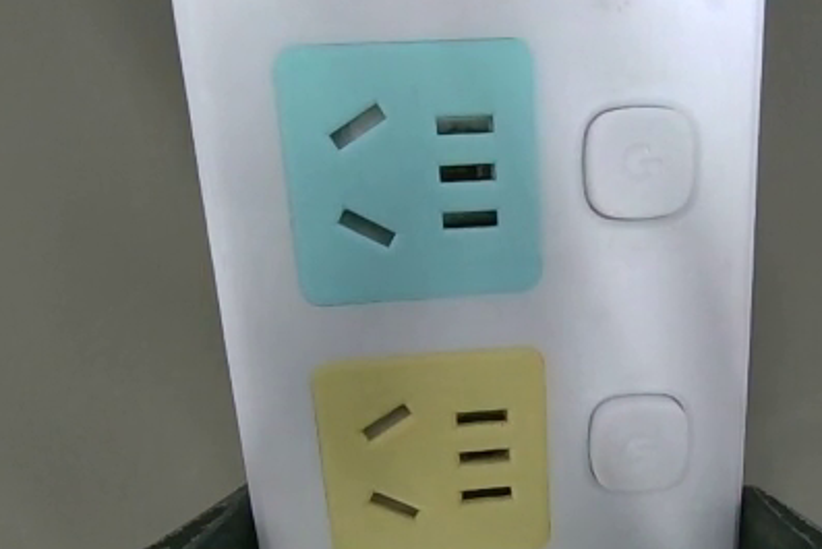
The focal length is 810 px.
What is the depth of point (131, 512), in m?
0.170
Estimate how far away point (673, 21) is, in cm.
10.5
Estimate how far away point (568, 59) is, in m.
0.106
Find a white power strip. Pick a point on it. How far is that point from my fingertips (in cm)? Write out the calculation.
Where the fingertips would meet: at (509, 502), depth ≈ 14.9 cm
White power strip: at (477, 100), depth ≈ 10.6 cm
Forward = object depth − fingertip depth = 10.6 − 14.9 = -4.3 cm
Right of the fingertips ≈ -0.3 cm
Down from the fingertips ≈ -5.8 cm
Straight-line distance = √(forward² + right² + down²) = √((-4.3)² + (-0.3)² + (-5.8)²) = 7.2 cm
